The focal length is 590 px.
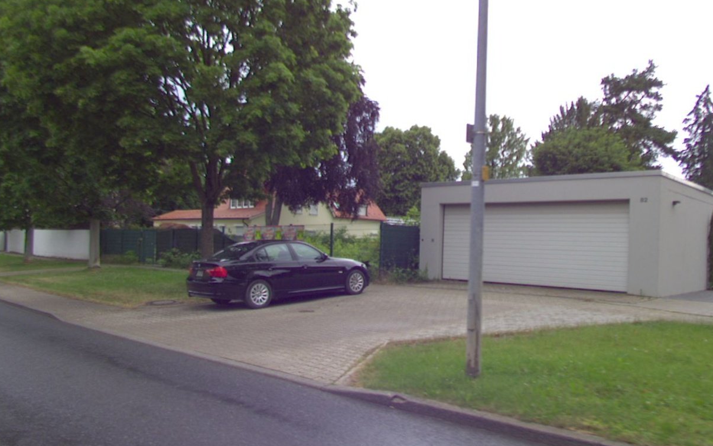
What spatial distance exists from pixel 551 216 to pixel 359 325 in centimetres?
814

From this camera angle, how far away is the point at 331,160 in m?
19.7

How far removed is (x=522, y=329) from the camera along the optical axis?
9292 millimetres

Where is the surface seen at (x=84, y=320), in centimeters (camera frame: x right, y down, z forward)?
(-560, 197, 1262)

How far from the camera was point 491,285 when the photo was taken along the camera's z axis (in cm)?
1750

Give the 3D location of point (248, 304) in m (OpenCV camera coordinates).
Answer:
(-2.25, 1.67, 12.54)

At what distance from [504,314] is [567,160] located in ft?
46.1

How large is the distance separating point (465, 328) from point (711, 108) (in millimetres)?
48188

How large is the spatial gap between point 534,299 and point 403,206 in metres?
56.4

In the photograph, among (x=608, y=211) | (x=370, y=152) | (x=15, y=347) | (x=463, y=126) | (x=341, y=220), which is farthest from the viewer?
(x=341, y=220)

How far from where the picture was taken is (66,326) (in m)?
12.1

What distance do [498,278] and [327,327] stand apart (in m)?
8.50

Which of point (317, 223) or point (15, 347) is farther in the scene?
point (317, 223)

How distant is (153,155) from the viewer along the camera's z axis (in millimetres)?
14434

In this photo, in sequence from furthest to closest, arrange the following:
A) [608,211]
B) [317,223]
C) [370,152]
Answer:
[317,223] → [370,152] → [608,211]

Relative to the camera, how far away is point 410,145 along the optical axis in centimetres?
7156

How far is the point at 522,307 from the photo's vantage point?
1228 centimetres

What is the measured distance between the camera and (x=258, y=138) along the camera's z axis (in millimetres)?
13933

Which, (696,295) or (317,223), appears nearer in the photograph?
(696,295)

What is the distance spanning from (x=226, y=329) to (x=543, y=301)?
24.3 ft

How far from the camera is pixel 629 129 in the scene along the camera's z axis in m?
53.1

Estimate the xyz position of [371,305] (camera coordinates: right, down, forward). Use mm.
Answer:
(347, 1812, 13251)

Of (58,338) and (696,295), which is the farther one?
(696,295)
